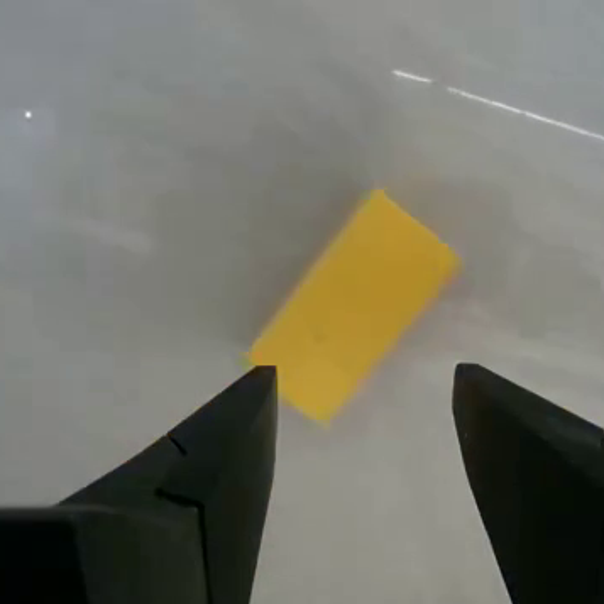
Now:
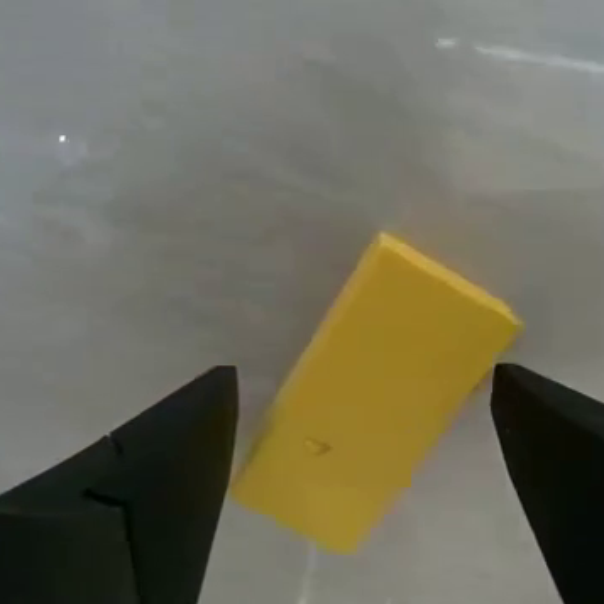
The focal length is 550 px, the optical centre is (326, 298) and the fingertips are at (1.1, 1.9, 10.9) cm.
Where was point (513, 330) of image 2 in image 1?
[455, 268]
